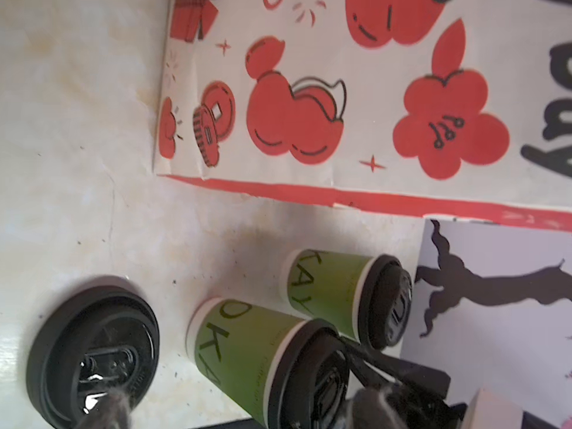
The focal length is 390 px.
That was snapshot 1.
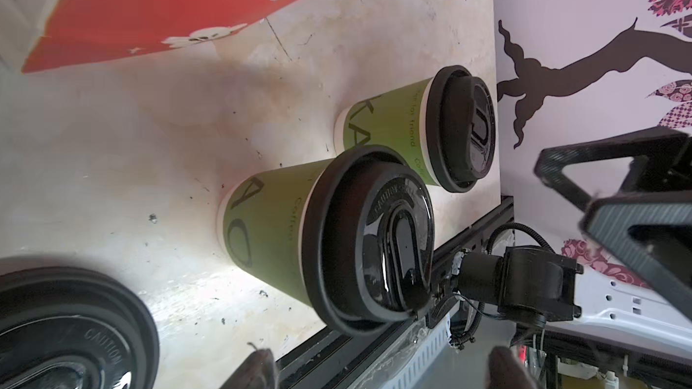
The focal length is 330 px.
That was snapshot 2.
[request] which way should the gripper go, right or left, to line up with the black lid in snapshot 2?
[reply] right
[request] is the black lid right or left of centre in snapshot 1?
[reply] left
